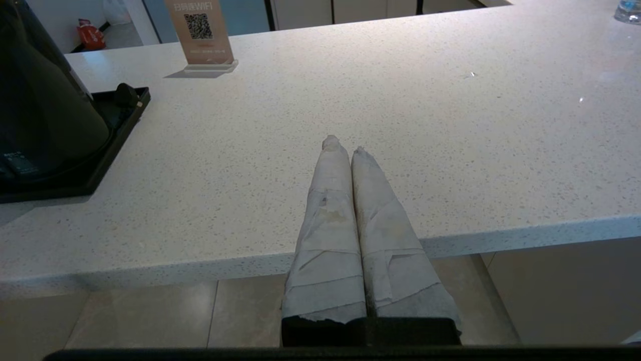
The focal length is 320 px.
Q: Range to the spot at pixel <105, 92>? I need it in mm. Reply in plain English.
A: Around 545 mm.
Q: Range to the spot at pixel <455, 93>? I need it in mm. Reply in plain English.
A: Around 472 mm.
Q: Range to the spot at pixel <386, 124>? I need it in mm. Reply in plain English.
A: Around 431 mm.
